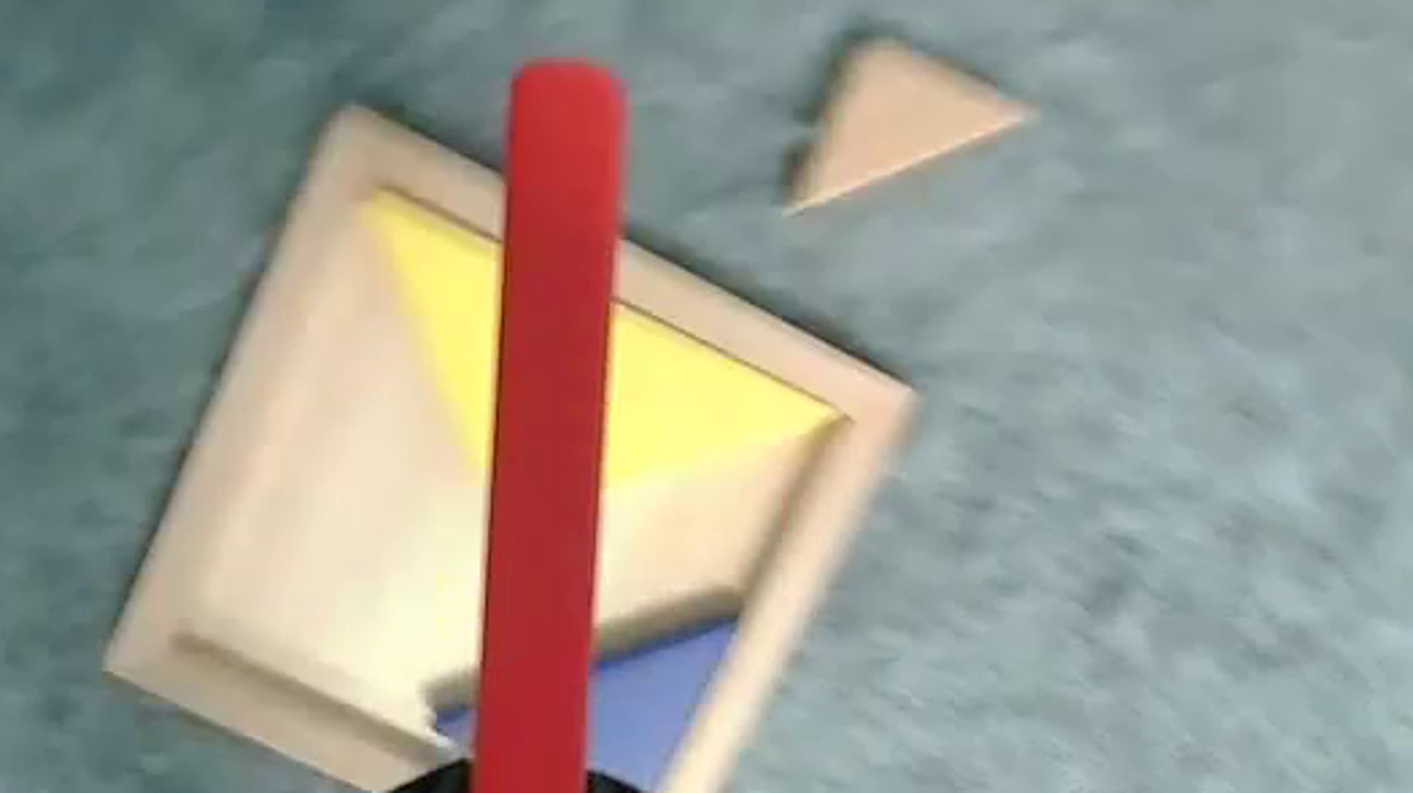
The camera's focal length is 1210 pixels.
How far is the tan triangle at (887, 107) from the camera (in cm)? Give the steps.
Actual span ≈ 2.4 cm
Edge pixels: (861, 43), (912, 168)
Apparent span = sqrt((912 - 861)^2 + (168 - 43)^2) = 135 px
Distance = focal length * actual span / apparent span = 1210 * 2.4 / 135 = 21.5 cm
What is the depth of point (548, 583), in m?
0.109
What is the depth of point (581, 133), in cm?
10.9
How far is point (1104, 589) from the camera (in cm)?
25.2
